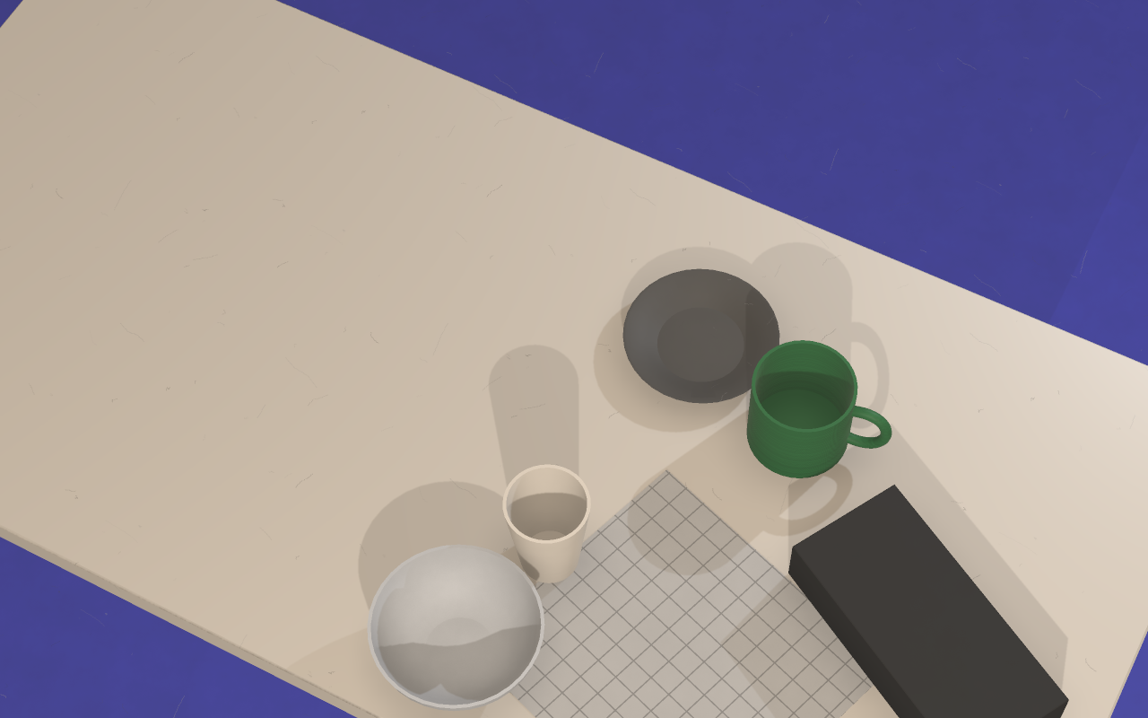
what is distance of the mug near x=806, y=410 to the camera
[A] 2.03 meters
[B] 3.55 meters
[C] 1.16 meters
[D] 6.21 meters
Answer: [A]
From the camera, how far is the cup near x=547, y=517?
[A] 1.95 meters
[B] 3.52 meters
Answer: [A]
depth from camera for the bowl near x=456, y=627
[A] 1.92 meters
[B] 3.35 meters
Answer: [A]
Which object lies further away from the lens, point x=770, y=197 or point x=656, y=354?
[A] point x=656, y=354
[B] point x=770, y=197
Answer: [B]
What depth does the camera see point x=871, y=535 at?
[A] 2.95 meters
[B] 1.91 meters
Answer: [B]
